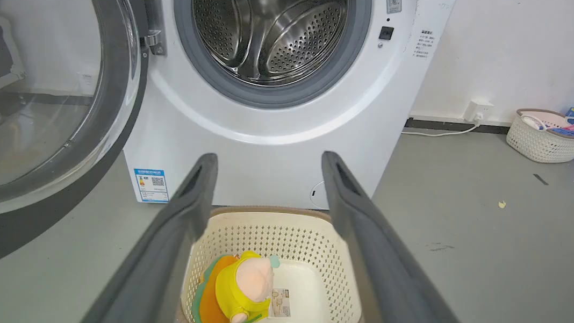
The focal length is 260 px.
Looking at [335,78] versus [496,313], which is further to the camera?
[496,313]

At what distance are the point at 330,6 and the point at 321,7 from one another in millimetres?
27

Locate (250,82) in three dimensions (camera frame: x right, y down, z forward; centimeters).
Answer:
(-7.8, -16.2, 52.7)

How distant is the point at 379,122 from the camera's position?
0.559m

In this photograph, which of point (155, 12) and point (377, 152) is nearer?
point (155, 12)

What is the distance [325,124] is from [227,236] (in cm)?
31.5

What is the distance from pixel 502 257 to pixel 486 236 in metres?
0.068

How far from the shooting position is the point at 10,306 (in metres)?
0.459

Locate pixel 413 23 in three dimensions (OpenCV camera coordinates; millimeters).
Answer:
(217, -237, 439)

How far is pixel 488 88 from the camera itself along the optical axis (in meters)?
1.137

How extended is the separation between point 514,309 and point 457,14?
37.05 inches

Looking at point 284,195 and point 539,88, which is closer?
point 284,195

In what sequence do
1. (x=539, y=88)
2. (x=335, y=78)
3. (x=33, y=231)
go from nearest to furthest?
(x=33, y=231) → (x=335, y=78) → (x=539, y=88)

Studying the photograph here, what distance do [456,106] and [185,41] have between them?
3.922 feet

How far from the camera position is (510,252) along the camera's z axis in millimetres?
723

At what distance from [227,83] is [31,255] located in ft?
1.887

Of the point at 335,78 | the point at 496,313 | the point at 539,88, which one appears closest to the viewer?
the point at 335,78

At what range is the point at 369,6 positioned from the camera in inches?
17.04

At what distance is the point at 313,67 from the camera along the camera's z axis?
1.703 ft

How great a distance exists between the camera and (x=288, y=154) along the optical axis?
593 millimetres

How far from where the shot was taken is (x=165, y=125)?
52.3 centimetres

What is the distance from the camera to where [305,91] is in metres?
0.524

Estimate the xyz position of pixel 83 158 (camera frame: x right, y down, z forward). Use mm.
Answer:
(-233, -3, 283)
